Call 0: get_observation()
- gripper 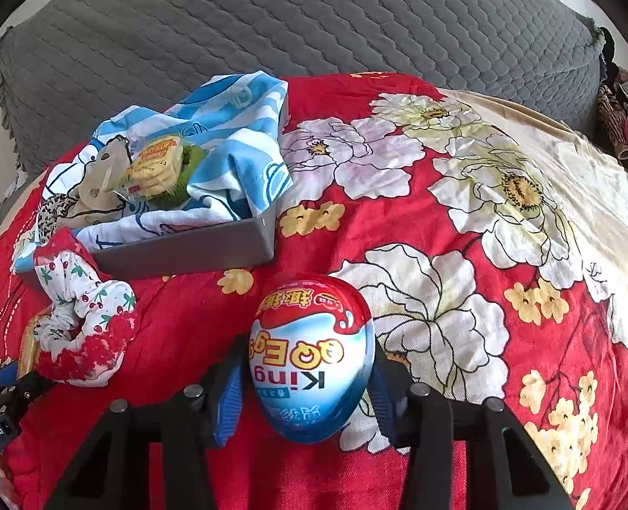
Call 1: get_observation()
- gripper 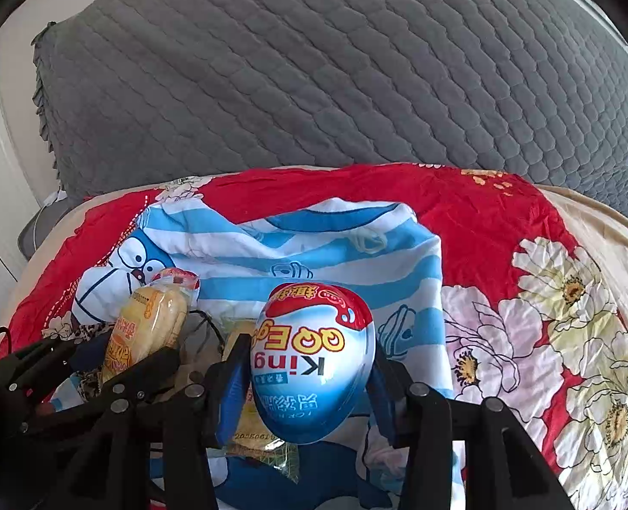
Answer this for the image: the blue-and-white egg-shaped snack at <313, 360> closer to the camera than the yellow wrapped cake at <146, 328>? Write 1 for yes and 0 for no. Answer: 1
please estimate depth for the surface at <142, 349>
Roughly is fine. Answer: 118 mm
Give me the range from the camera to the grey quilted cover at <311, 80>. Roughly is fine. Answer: 355 mm
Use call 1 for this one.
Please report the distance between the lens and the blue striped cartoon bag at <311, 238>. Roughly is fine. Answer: 210 mm
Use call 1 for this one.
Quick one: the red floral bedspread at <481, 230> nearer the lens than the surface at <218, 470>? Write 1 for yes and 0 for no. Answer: 0
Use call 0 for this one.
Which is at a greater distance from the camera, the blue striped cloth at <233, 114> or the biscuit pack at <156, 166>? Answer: The blue striped cloth
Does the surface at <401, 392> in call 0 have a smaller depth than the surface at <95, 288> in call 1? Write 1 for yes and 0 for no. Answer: 1
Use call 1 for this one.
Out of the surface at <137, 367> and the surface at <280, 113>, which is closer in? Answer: The surface at <137, 367>
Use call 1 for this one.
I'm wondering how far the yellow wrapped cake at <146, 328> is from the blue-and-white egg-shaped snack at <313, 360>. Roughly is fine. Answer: 104 mm
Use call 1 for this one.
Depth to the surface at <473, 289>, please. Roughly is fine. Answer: 195 mm
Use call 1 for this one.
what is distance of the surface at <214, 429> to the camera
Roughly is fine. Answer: 59 mm
